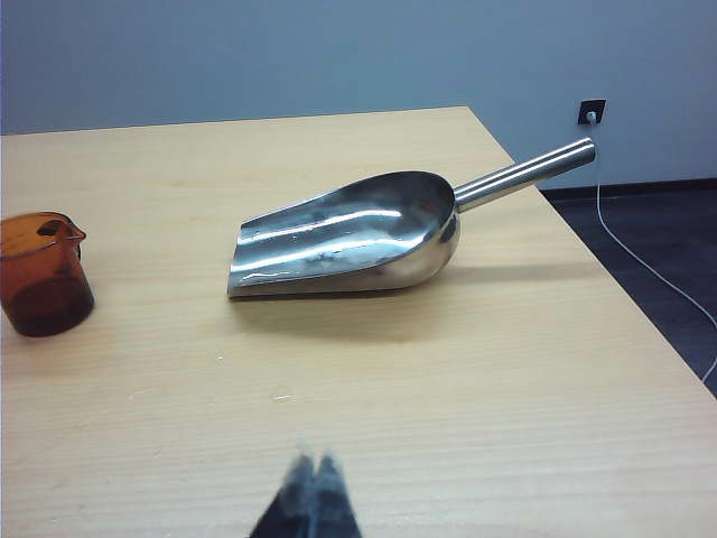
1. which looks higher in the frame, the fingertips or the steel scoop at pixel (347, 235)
The steel scoop at pixel (347, 235)
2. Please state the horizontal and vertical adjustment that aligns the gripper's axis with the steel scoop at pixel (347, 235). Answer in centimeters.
Left by 1.0 centimetres; down by 9.7 centimetres
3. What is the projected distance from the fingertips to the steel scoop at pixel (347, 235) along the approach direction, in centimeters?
Roughly 27.5 centimetres
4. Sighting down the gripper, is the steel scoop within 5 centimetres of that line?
No
